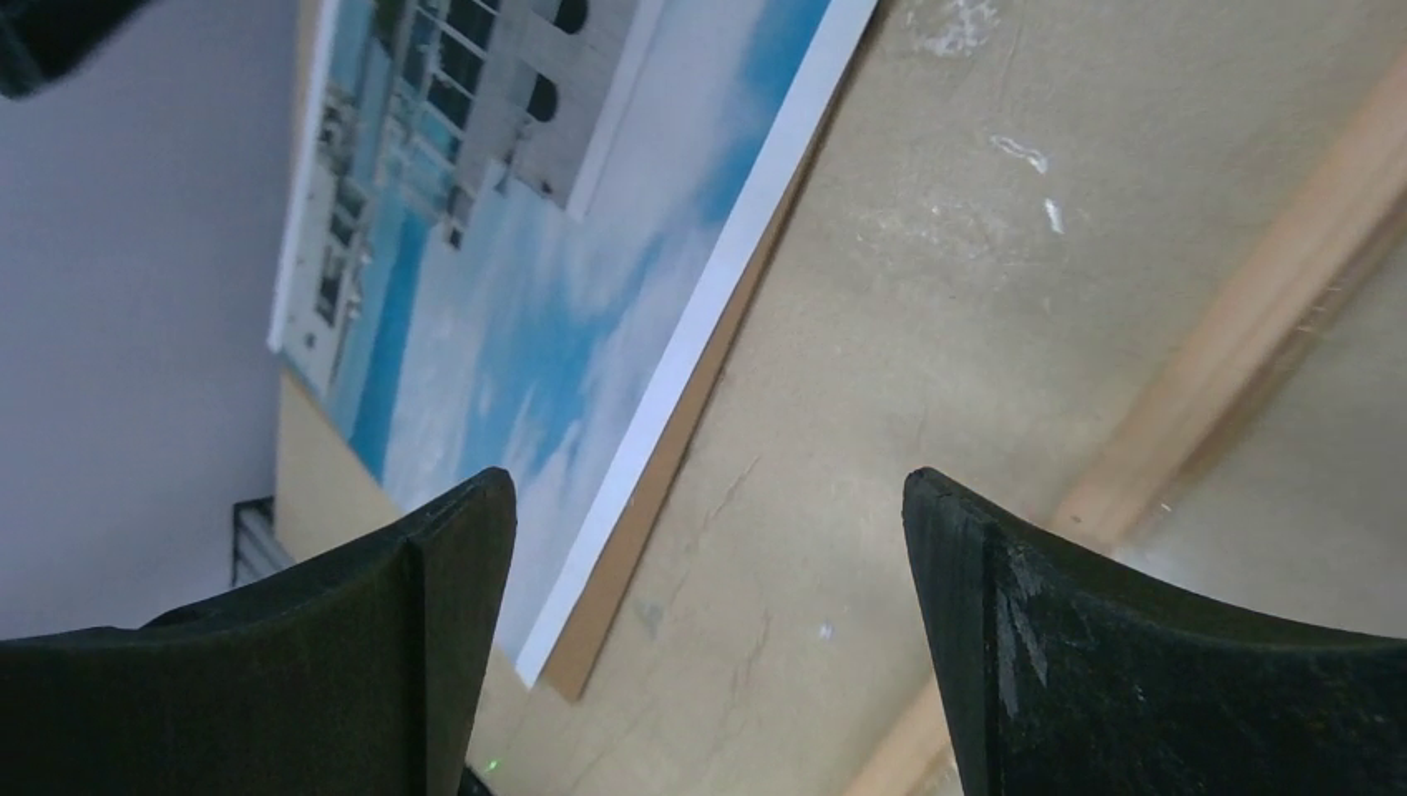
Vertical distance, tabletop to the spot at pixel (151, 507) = 57 mm
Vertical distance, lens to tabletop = 207 mm
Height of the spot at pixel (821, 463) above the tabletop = 0 mm
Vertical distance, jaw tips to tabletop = 92 mm
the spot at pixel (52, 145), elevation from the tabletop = 96 mm
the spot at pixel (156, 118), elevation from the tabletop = 52 mm
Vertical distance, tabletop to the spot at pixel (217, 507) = 16 mm
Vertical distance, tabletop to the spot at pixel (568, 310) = 0 mm
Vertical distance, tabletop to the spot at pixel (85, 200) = 85 mm
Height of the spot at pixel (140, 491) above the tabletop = 63 mm
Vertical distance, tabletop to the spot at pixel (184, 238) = 39 mm
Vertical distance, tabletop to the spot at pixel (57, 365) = 101 mm
